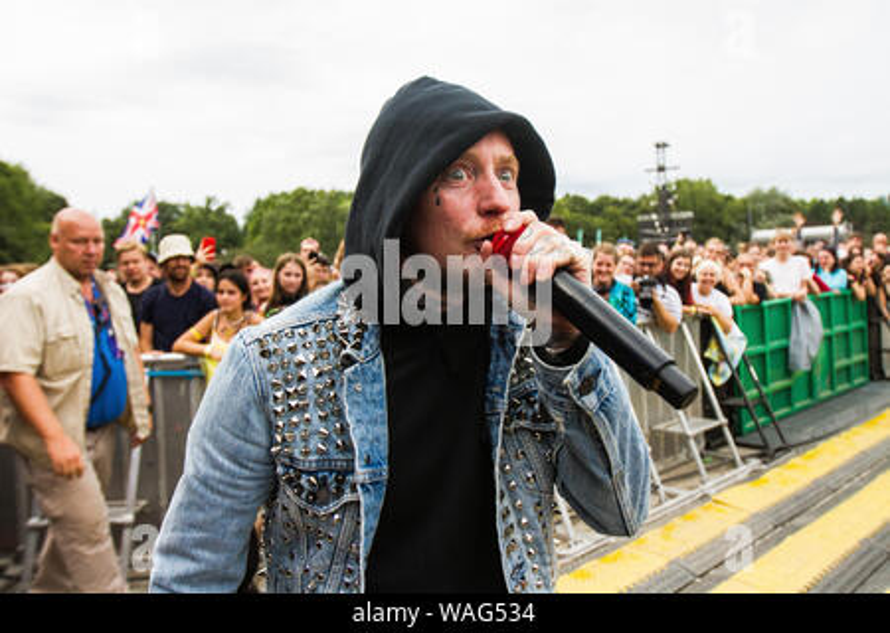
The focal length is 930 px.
Determine whether pixel <216, 463> is positioned at a distance of less than 200 cm from the camera. Write 1 for yes and 0 for no.

1

From the camera, how far is the black hood? [centimeters] A rough figure will do.

99 cm

Depth reading at the handheld microphone at <614, 333>? [centimeters] A rough figure will do.

91 cm

Can you measure the man wearing black hoodie at <410, 394> to the black hood at <428, 153>? [centimeters] A rough figure will do.

27 cm

how far apart pixel <216, 463> and the handheld microphone at <614, 333>
[centimeters] A rough figure will do.

43 cm

How far back from the lens is the man wearing black hoodie? [centimeters] A rough figure will do.

104 cm

Depth to pixel <226, 400>, please. [centimeters] A rough figure will do.

97 cm

i need the depth for pixel <260, 467>
[centimeters] A rough figure will do.

97 cm

